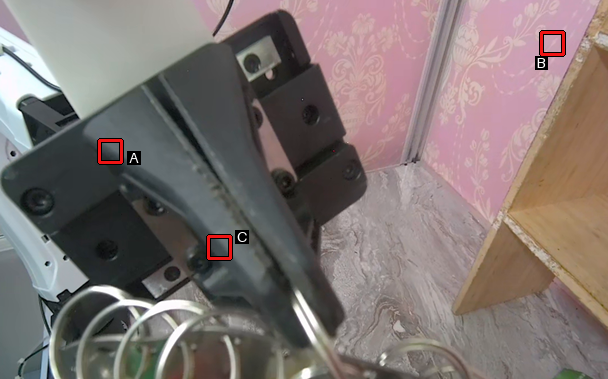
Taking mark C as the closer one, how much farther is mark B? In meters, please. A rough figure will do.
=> 0.60
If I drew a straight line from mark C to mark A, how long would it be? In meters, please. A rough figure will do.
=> 0.04
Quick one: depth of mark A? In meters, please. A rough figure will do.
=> 0.09
